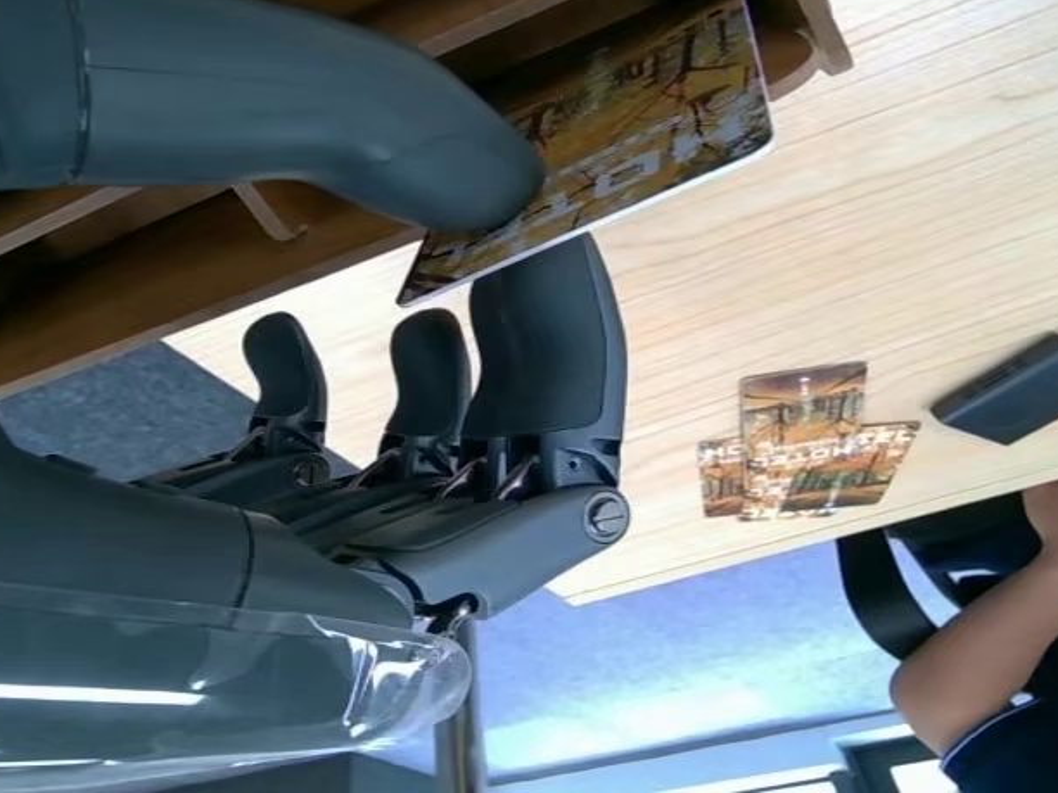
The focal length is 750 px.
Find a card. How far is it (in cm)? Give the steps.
Pixel: (835, 482)
Opposite edges: (785, 518), (913, 438)
Apparent span = sqrt((913 - 785)^2 + (518 - 438)^2) = 151 px
Actual span ≈ 8.9 cm
Depth = focal length * actual span / apparent span = 750 * 8.9 / 151 = 44.2 cm
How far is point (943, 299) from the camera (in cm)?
34.6
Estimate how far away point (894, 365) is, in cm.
37.7
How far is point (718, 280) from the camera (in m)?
0.32
